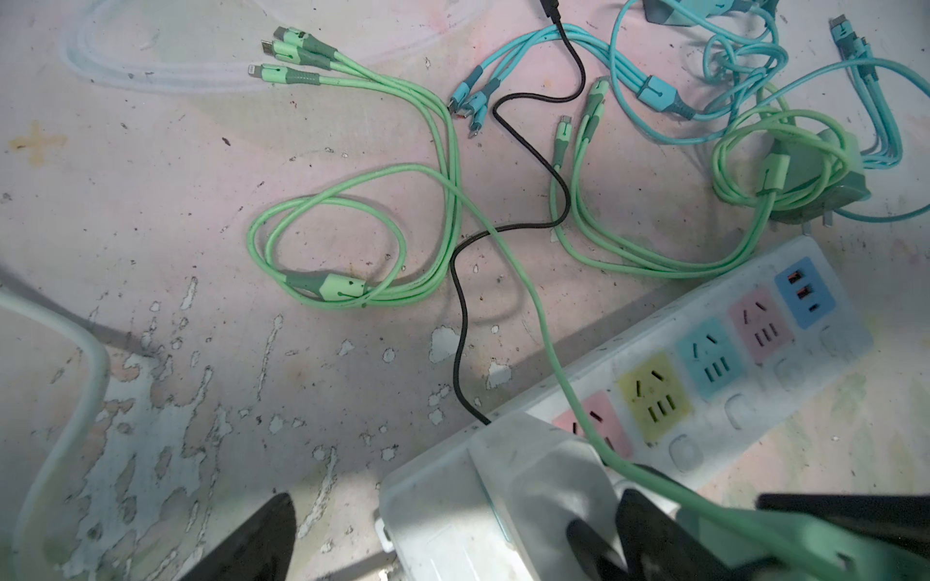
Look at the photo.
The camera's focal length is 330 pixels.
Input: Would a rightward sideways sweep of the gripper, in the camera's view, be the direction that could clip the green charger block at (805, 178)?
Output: yes
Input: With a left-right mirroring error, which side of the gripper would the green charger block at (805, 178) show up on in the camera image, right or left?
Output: left
